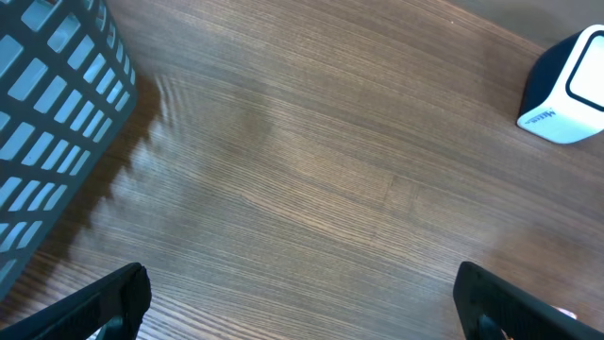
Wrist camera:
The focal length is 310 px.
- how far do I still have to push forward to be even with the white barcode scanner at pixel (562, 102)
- 300 mm
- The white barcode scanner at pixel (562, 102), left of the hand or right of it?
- Right
